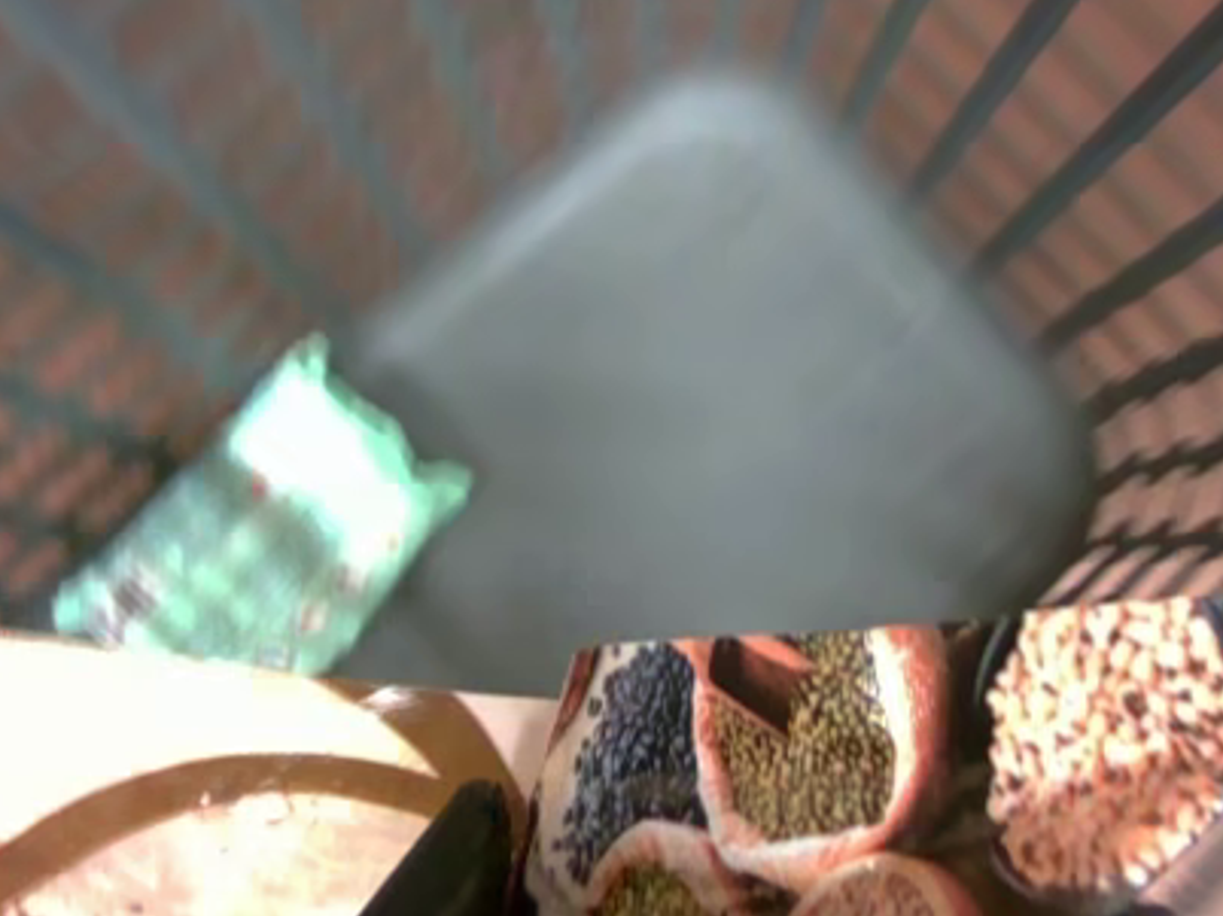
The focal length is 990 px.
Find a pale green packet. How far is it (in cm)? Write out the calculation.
Position in the image: (247, 573)
Opposite edges: (180, 472), (355, 641)
Size in pixels = sqrt((355 - 180)**2 + (641 - 472)**2) = 243 px
Actual size ~ 7.9 cm
Distance = focal length * actual size / size in pixels = 990 * 7.9 / 243 = 32.2 cm
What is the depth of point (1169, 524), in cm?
30.3
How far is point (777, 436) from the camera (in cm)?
36.0
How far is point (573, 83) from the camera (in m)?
0.325
